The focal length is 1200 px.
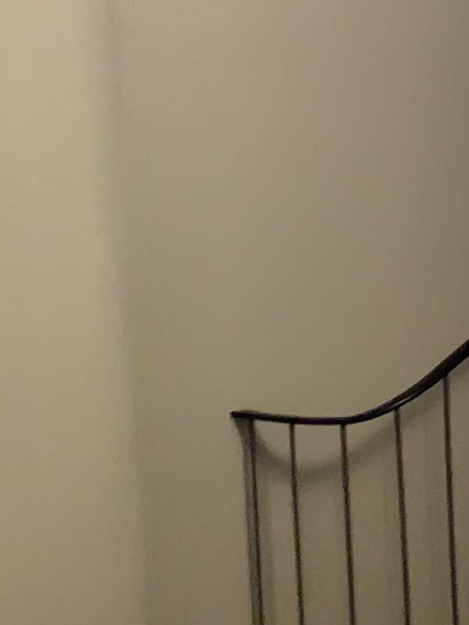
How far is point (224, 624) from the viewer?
3259mm

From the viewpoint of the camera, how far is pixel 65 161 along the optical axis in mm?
2644

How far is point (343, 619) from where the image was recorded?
133 inches

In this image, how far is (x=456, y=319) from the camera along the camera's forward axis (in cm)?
360

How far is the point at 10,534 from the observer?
2.52 metres

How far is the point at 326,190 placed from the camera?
3.38m

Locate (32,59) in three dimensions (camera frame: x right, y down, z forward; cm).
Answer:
(-43, -54, 256)

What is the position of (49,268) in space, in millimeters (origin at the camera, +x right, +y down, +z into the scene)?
(-404, -96, 2608)

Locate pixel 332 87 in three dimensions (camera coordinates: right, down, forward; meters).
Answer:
(0.27, -0.62, 3.38)

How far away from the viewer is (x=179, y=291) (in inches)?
125

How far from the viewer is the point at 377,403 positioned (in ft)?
10.7

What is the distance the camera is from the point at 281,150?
3303 mm
